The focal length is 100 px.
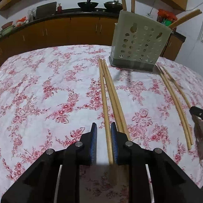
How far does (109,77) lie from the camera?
0.193m

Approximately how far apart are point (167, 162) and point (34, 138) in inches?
6.19

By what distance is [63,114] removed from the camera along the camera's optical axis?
138 millimetres

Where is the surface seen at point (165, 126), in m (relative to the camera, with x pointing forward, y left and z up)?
(0.140, -0.114, -0.046)

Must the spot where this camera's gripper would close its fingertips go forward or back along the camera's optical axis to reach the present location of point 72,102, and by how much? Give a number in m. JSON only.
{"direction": "forward", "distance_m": 0.023}

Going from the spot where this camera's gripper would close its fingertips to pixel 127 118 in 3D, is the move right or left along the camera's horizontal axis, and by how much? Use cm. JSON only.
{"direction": "right", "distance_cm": 3.8}

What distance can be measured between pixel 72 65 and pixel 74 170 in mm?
222

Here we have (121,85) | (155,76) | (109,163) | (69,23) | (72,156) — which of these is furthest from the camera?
(69,23)

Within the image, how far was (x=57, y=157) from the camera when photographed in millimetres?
66

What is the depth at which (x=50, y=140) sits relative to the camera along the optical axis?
0.111 metres

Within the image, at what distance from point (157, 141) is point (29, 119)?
8.20 inches

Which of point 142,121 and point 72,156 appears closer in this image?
point 72,156

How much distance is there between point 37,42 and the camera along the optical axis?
1002 mm

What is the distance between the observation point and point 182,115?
156 millimetres

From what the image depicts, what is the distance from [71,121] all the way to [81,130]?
19 mm

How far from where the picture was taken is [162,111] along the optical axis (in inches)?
6.31

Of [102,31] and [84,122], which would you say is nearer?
[84,122]

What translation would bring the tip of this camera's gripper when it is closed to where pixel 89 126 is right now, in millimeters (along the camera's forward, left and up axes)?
(1, 21, 0)

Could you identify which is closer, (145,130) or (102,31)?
(145,130)

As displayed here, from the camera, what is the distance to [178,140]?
0.405 feet

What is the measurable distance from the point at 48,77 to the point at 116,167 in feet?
0.686

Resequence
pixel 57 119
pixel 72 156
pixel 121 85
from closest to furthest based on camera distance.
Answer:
1. pixel 72 156
2. pixel 57 119
3. pixel 121 85

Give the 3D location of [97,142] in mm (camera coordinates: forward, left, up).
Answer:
(119, 5, -54)

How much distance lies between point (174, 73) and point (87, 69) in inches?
12.58

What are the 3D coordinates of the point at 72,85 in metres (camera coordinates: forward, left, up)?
(0.177, 0.057, 0.031)

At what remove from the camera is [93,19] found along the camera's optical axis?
902 mm

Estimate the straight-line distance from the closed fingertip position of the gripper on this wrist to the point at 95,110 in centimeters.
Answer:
3.0
